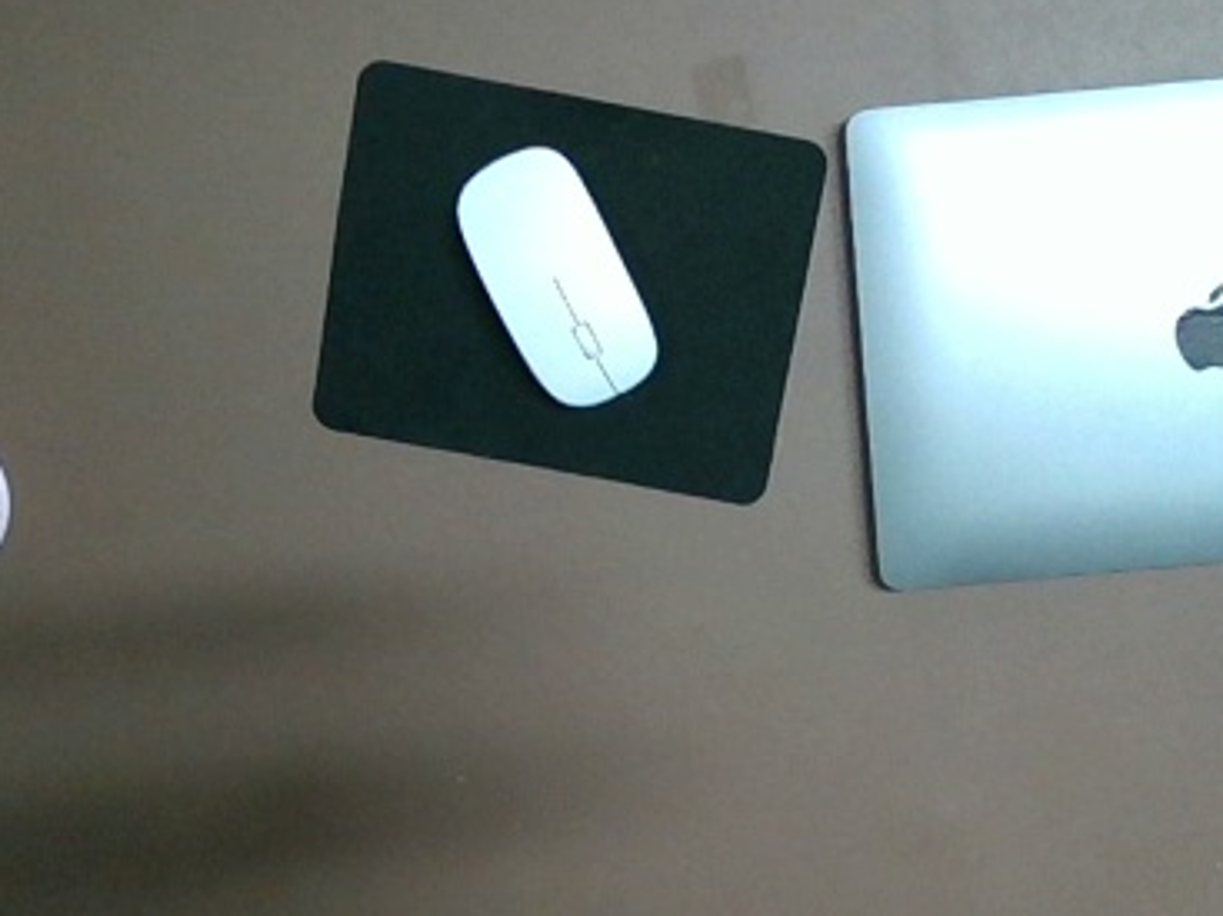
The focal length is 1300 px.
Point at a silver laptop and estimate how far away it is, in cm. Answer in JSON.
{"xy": [1184, 324], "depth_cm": 56.4}
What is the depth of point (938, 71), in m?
0.556
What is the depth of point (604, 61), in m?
0.556
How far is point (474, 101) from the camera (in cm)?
55.8
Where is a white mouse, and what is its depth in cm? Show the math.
Position in the image: (541, 248)
Edges: (496, 160), (616, 398)
Size in the image = √((616 − 496)² + (398 − 160)²) = 267 px
Physical size ≈ 11.3 cm
Distance from the camera = focal length × physical size / size in the image = 1300 × 11.3 / 267 = 55.0 cm
